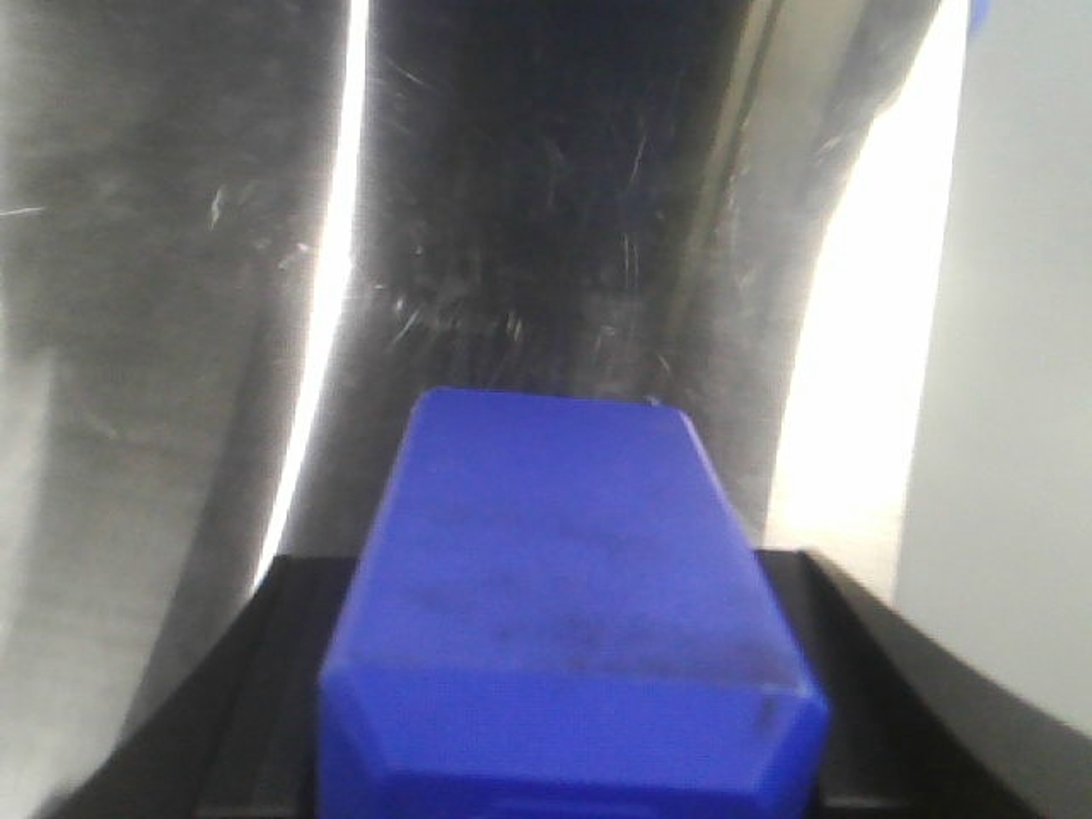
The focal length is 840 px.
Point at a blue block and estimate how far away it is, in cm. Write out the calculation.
Position in the image: (563, 644)
Edge pixels: (347, 604), (775, 604)
Apparent size = 775 - 347 = 428 px
Real size: about 3.9 cm
Distance from the camera = focal length * real size / apparent size = 840 * 3.9 / 428 = 7.7 cm
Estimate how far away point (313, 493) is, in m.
0.24
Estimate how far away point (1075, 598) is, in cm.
102.0
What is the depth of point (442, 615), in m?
0.07
